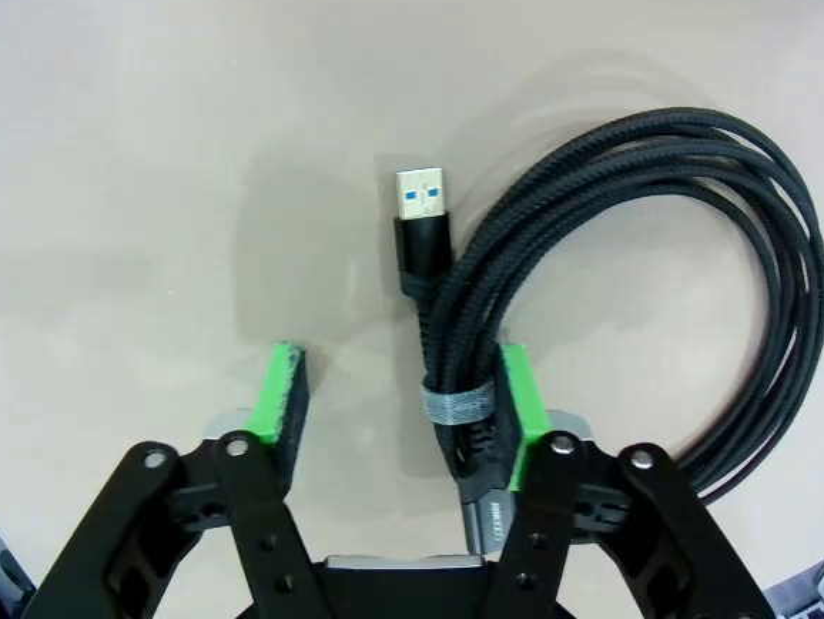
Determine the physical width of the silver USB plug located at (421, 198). Close to 1.2 cm.
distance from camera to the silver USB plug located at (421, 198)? Roughly 12.8 cm from the viewpoint.
